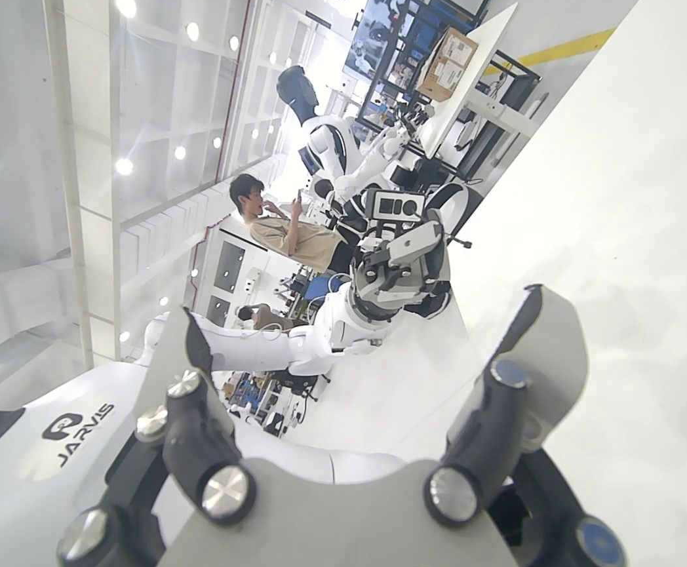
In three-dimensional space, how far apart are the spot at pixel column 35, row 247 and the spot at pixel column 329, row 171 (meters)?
3.75

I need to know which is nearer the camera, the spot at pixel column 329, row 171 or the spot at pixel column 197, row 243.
spot at pixel column 329, row 171

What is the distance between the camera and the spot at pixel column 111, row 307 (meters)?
4.12

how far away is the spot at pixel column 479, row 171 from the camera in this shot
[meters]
2.26

